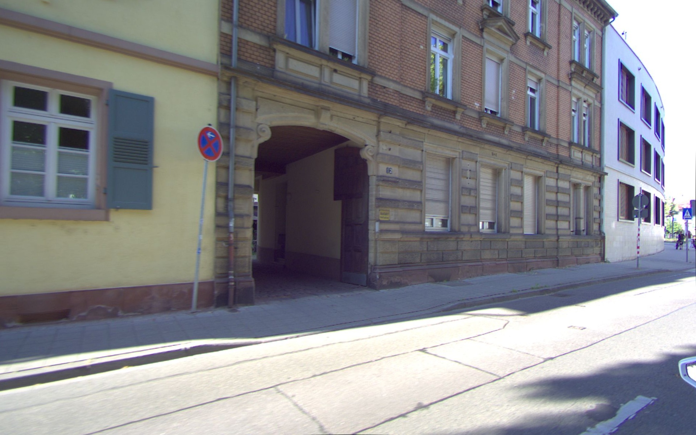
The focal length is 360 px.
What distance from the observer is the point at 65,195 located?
569cm

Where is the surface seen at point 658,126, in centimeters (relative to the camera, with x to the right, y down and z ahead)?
(2561, -746, 2964)

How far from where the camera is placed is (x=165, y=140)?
244 inches

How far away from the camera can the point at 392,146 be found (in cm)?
925

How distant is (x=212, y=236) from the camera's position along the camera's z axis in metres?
6.63

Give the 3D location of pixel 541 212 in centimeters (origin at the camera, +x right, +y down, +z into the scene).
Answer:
(747, -28, 1396)

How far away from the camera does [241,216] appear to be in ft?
22.6

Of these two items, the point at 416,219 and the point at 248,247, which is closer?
the point at 248,247

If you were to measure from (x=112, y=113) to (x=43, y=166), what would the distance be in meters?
1.26

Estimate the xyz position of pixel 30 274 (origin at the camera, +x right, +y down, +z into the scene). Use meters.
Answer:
(-4.68, 0.77, 5.22)

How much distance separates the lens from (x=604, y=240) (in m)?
17.7

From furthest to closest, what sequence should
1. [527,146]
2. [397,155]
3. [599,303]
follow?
[527,146] → [397,155] → [599,303]

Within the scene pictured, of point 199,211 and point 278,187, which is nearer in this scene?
point 199,211

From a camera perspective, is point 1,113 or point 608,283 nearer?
point 1,113

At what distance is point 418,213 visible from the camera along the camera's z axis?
9.94m

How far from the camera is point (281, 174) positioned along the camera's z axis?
14.3 meters

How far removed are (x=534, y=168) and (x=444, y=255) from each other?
610 centimetres

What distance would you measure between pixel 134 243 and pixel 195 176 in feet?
4.82

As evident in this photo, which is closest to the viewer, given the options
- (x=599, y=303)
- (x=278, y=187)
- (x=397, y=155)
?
(x=599, y=303)

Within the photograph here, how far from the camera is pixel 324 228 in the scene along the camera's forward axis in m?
11.2

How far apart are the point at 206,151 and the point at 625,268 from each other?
15.0 meters

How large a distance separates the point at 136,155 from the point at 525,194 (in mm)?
12917

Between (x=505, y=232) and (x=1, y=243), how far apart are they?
495 inches
